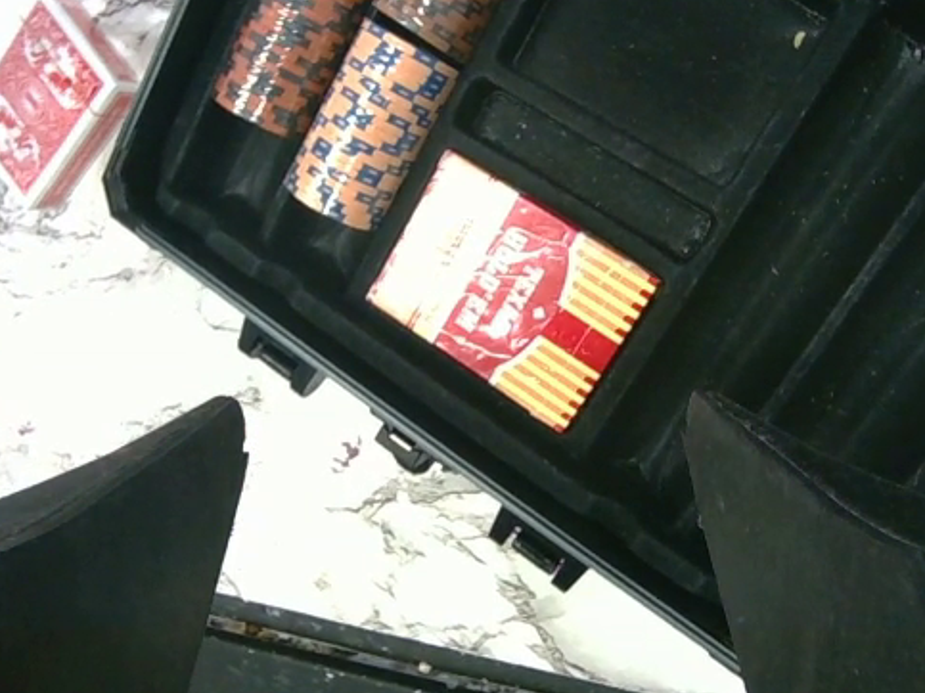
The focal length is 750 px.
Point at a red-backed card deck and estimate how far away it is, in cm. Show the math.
Location: (491, 278)
Opposite edges: (404, 228), (612, 357)
Size in pixels = √((612 - 404)² + (357 - 228)²) = 245 px
True size ≈ 9.0 cm
Distance = focal length × true size / size in pixels = 750 × 9.0 / 245 = 27.6 cm
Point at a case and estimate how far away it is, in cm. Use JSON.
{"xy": [801, 77], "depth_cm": 23.6}
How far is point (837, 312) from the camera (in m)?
0.236
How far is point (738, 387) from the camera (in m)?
0.260
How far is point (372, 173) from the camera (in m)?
0.268
